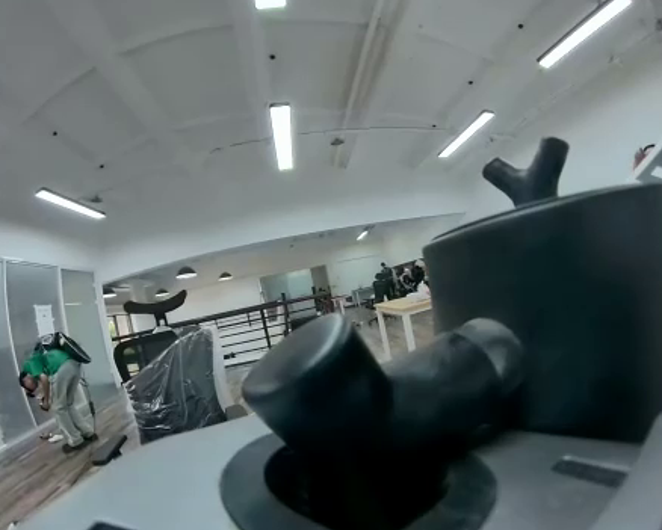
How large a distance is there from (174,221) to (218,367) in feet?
12.90

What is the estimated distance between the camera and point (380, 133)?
353.7 centimetres

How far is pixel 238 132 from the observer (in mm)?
3165

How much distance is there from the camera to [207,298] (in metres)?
5.11

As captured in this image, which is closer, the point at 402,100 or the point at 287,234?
the point at 402,100

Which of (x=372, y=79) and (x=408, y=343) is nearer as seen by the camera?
(x=408, y=343)

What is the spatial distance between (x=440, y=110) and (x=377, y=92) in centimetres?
114.0

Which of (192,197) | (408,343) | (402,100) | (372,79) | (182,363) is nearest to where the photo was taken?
(182,363)

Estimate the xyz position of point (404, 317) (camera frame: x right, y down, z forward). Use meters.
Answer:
(0.656, 0.473, 1.945)

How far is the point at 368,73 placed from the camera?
92.48 inches

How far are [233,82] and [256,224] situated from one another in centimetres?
230.3

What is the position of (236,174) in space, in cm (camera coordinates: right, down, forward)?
(-178.5, -172.1, 406.9)

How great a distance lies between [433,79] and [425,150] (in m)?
1.64

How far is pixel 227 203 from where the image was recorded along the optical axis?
13.188ft

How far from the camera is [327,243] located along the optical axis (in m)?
5.54

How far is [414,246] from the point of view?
5.76 metres

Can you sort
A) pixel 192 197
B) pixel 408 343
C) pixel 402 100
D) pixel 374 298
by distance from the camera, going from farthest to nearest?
pixel 374 298 → pixel 192 197 → pixel 402 100 → pixel 408 343

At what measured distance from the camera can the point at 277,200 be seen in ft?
13.60

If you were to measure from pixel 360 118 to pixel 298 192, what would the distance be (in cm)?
171.4

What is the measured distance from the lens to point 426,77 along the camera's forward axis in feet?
7.91

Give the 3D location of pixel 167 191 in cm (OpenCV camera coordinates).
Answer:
(-315.5, -145.8, 386.0)

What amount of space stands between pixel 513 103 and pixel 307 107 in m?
3.21

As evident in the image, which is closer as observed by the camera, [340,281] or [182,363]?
[182,363]
